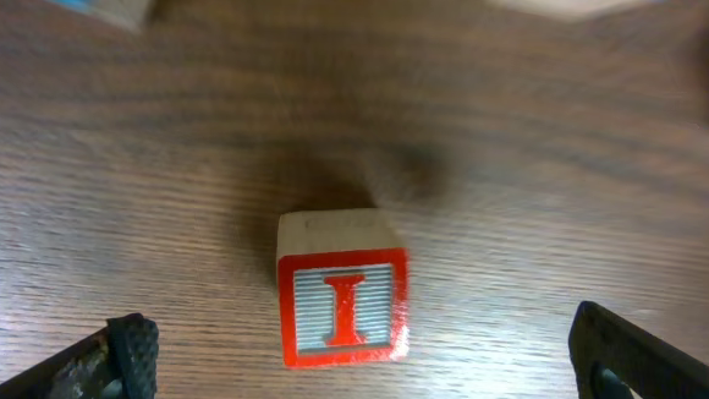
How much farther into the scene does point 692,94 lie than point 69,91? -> 0.026 m
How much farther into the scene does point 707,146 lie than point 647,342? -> 0.060 m
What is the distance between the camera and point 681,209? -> 0.136 m
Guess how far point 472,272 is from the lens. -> 0.130 m
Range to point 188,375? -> 0.125 m
